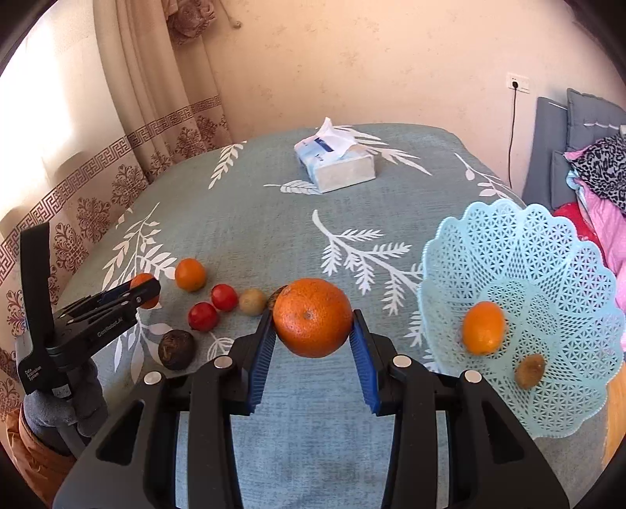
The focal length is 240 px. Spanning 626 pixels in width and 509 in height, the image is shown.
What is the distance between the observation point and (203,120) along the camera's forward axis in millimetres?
912

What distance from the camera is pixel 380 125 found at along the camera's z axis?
469 millimetres

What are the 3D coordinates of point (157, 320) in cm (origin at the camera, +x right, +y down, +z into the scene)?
(-17.7, 7.4, 23.2)

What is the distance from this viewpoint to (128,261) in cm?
32.0

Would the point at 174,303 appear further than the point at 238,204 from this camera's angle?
No

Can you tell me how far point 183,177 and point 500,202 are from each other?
59.7 centimetres

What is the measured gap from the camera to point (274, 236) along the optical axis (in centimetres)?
29.5

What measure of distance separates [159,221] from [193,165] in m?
0.21

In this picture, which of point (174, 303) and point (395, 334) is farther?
point (174, 303)

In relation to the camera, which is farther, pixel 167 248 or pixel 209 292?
pixel 167 248

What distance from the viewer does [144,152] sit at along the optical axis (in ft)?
1.74

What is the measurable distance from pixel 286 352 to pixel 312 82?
1.08m

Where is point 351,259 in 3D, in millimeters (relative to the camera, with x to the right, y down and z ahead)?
(43, 2, 246)

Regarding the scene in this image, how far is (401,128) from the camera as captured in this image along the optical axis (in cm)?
44.6

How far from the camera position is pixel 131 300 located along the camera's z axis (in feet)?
0.55

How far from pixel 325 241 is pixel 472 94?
3.914ft

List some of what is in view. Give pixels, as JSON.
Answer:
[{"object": "basket", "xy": [520, 242]}]

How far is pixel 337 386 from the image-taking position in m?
0.16
